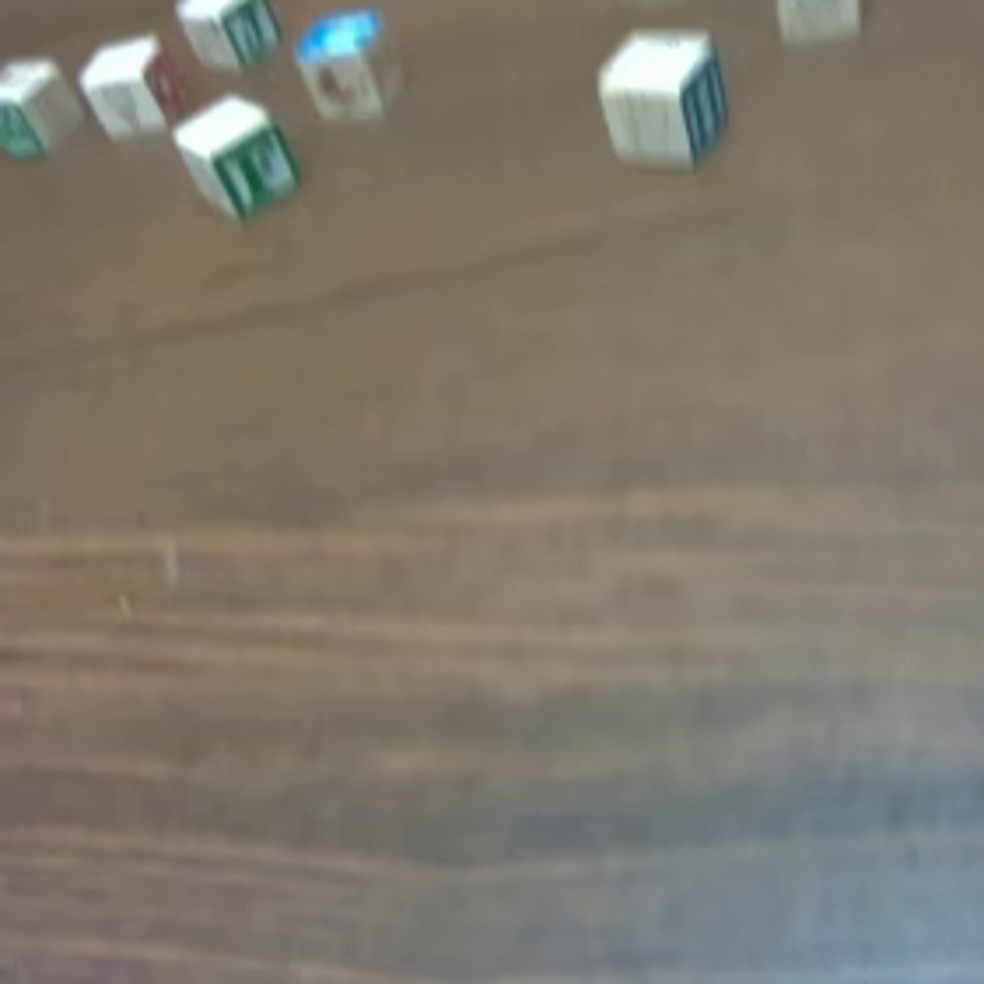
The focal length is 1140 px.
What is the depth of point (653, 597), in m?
0.253
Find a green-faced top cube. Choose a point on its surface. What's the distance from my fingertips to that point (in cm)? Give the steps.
Where the fingertips would meet: at (568, 769), depth ≈ 9.5 cm
Green-faced top cube: at (225, 19), depth ≈ 51.4 cm
Forward = object depth - fingertip depth = 51.4 - 9.5 = 41.9 cm
Right of the fingertips ≈ -15.6 cm
Down from the fingertips ≈ -18.6 cm
Total distance = √(forward² + right² + down²) = √(41.9² + (-15.6)² + (-18.6)²) = 48.4 cm
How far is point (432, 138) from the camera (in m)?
0.439
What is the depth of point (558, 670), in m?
0.245
